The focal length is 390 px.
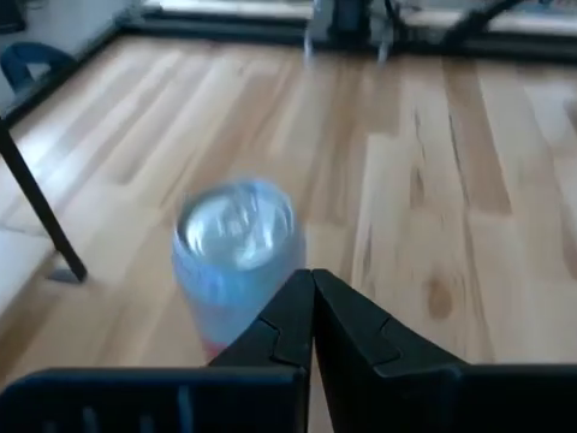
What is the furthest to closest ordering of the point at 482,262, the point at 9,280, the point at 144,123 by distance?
the point at 144,123 → the point at 482,262 → the point at 9,280

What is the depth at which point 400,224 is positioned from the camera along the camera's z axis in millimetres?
340

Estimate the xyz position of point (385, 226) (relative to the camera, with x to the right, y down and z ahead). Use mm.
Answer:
(83, 9, 339)

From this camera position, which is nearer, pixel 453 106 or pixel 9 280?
pixel 9 280

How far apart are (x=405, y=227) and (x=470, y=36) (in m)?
0.37

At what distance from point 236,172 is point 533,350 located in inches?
11.19

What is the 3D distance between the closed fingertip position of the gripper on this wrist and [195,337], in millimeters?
186

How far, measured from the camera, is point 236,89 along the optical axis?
19.90 inches

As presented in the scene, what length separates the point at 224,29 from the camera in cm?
60.3

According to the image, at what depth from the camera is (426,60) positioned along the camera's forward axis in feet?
1.81

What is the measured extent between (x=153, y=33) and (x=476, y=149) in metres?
0.52

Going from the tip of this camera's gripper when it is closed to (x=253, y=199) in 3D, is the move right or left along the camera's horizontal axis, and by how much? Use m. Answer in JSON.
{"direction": "left", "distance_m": 0.024}

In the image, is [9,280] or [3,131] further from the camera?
[9,280]

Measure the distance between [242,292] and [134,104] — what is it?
402 mm

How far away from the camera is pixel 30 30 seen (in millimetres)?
2927

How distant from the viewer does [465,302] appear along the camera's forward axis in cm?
28.6

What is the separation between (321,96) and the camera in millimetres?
490

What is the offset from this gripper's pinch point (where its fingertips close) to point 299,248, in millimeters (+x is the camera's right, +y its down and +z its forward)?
(-2, -5, 73)

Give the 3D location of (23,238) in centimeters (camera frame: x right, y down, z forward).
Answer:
(-19.0, 1.6, 27.1)

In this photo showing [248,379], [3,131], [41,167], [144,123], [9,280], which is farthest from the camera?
[144,123]

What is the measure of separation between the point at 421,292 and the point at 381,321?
0.776 feet

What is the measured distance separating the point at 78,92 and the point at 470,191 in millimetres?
492

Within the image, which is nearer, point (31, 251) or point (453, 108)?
point (31, 251)

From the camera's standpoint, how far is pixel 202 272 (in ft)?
0.54

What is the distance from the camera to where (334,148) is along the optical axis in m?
0.42

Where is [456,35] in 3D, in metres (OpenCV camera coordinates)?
(0.232, -0.250, 0.544)

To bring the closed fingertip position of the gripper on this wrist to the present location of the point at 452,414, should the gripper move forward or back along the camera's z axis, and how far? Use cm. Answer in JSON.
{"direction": "back", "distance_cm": 7.2}
